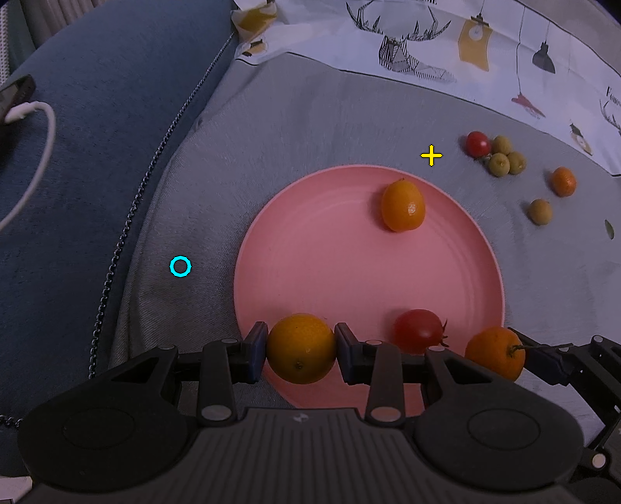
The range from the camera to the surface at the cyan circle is 0.193 m.
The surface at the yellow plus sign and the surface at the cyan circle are 0.260 m apart.
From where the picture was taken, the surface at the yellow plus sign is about 0.268 m away.
